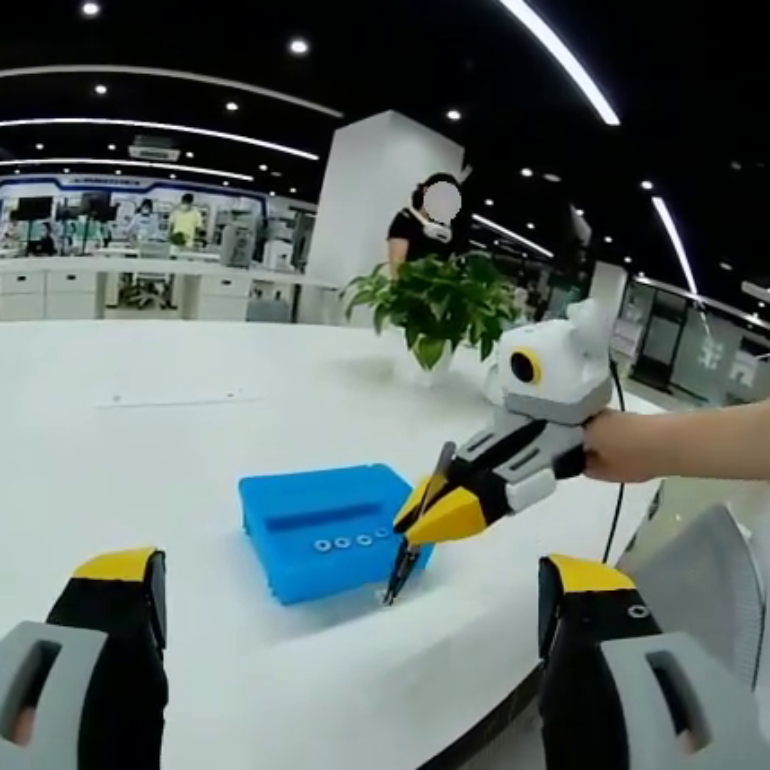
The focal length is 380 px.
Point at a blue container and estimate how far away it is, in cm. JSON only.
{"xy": [318, 526], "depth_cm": 36.3}
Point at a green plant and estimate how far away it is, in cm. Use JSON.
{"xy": [453, 302], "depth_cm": 76.4}
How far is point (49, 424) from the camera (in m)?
0.396
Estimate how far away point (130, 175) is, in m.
4.137
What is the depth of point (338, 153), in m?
3.293
